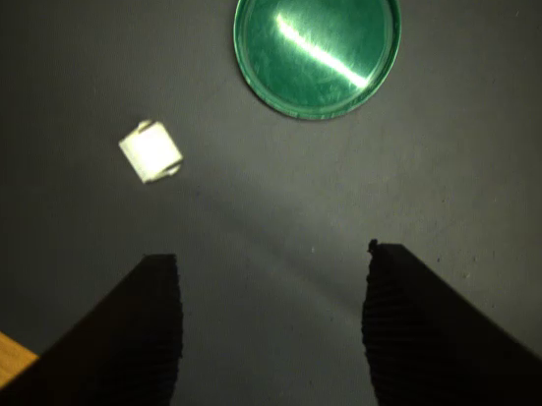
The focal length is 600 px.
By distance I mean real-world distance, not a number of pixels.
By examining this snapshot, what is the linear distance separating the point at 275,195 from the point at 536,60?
130 millimetres

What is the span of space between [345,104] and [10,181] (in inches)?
6.08

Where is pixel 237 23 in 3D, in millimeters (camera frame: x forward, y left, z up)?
(263, 15, 79)

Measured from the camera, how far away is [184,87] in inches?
10.51

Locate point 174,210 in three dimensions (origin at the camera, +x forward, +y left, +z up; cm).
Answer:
(27.3, 4.4, -0.4)

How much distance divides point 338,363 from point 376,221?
0.069 m

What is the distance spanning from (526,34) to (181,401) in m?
0.229

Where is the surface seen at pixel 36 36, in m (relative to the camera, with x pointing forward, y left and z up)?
(0.262, 0.102, 0.073)

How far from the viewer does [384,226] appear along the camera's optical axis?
10.87 inches

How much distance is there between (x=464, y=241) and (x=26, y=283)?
0.202 meters

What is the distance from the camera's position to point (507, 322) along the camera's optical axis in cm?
28.3

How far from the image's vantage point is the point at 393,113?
270 mm

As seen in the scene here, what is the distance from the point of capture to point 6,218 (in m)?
0.271

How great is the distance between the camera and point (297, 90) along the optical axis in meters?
0.266

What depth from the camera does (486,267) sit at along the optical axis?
0.917 feet

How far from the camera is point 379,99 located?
0.883 feet

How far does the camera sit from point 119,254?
0.902ft
